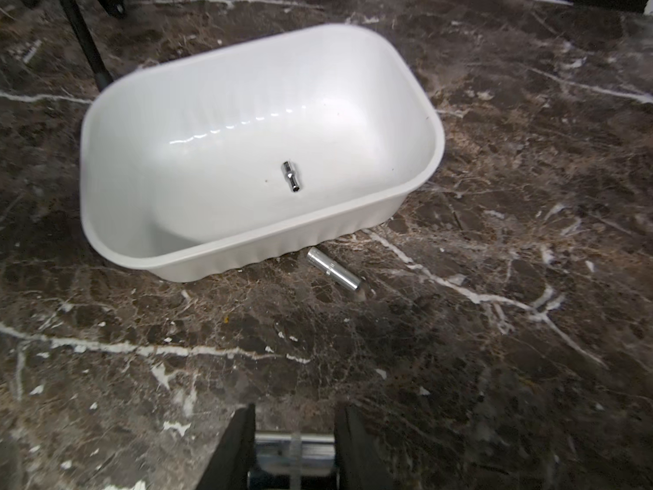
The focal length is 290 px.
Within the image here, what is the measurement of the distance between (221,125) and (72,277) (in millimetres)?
174

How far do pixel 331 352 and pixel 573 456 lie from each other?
15.6 centimetres

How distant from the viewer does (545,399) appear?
0.685 ft

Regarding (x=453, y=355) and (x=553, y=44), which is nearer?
(x=453, y=355)

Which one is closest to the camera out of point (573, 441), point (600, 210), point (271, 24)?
point (573, 441)

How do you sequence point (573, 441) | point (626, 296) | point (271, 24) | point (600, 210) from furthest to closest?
point (271, 24) → point (600, 210) → point (626, 296) → point (573, 441)

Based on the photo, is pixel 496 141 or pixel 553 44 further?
pixel 553 44

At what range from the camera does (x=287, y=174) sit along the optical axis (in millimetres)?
256

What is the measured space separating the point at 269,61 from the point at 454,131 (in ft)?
0.589

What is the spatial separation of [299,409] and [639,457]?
208 millimetres

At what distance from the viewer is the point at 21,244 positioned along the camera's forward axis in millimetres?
220

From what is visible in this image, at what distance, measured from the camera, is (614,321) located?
0.234 m

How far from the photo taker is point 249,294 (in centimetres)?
22.0

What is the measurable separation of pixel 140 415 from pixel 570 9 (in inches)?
22.60

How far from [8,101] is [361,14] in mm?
408

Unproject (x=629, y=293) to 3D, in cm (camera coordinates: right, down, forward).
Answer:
(21.9, 3.3, 24.3)

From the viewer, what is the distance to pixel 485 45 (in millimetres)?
348

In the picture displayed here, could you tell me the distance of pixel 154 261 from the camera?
158 millimetres

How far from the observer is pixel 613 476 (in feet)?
0.640

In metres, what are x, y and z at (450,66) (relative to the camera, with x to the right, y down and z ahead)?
(0.128, -0.175, 0.332)

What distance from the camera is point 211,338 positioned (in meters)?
0.204

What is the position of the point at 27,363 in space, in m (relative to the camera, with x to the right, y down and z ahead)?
(-0.218, 0.081, 0.186)

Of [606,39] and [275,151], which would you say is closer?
[275,151]
